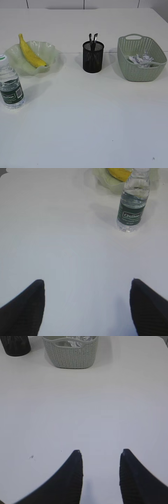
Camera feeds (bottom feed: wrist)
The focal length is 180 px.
[INFO] lateral correction for the basket near column 71, row 352: 3 inches to the left
[INFO] the basket near column 71, row 352 forward offset from the gripper tips along the gripper's axis: 16 inches
